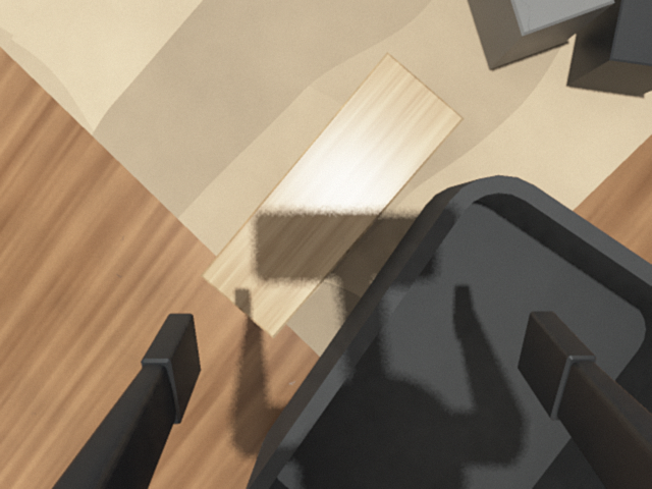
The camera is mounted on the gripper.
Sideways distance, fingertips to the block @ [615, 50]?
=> 8.9 centimeters to the right.
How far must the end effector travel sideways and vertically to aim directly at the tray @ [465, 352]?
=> 5.0 centimeters to the right and 5.0 centimeters down.
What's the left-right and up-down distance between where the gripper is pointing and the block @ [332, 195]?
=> 0.5 centimeters to the left and 1.6 centimeters up.
